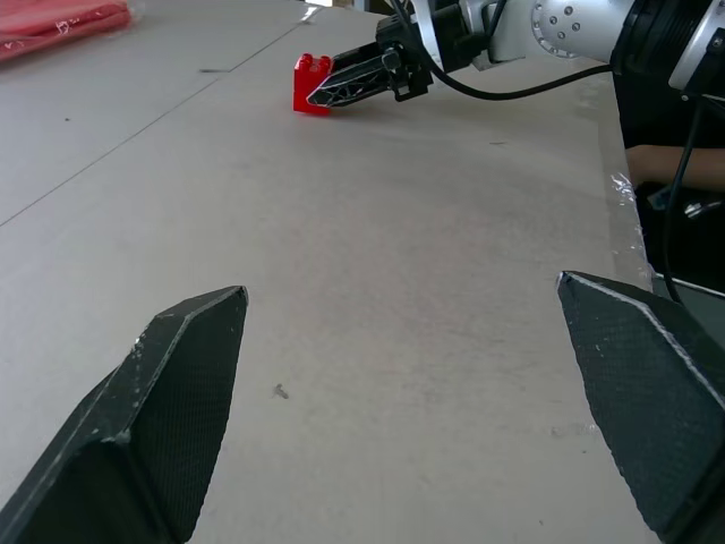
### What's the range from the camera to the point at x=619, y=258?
Approx. 28.0 cm

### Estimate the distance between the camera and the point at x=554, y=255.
Approx. 28.2 cm

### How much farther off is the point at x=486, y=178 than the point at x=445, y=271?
Approx. 6.9 cm

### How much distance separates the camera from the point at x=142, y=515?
Approx. 6.2 cm

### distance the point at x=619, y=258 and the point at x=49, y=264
Approx. 35.1 cm

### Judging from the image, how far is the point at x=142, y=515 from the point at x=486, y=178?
Approx. 32.3 cm

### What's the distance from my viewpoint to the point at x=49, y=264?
Approx. 26.4 cm

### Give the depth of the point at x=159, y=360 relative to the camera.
Approx. 6.6 cm

